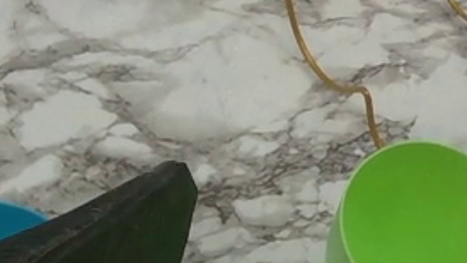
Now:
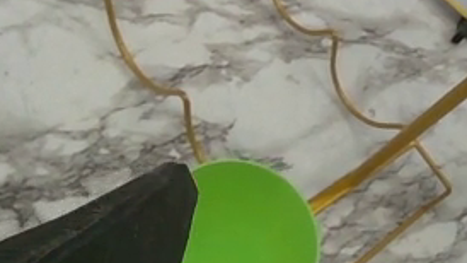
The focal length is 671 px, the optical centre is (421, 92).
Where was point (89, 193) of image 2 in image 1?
[282, 192]
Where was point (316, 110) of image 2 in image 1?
out of view
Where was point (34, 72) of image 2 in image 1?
[228, 79]
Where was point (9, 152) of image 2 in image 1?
[209, 154]
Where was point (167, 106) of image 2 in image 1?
[350, 106]
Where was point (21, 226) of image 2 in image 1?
[223, 223]
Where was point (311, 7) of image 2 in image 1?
out of view
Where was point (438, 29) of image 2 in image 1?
out of view
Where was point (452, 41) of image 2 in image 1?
out of view
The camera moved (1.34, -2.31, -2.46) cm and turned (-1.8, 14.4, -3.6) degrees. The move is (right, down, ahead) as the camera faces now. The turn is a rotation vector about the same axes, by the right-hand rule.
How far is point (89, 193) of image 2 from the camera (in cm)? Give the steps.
Same point in image 1: (282, 192)
Lens distortion: small
With the camera's turn undone = (282, 192) rotated by (1.8, -14.4, 3.6) degrees = (87, 163)
Parallax in y = 163 − 193 = -30 px
Pixels from centre = 163 − 92 = 71 px
Depth = (focal length × move down − pixels from centre × move ahead) ÷ parallax = (671 × (-2.31) − 71 × (-2.46)) ÷ (-30) = (-1550.01 − (-174.66)) ÷ (-30) = -1375.35 ÷ (-30) = 45.8 cm
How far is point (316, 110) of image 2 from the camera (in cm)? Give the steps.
Same point in image 1: out of view, so can't triangulate
Estimated depth ≈ 58.6 cm
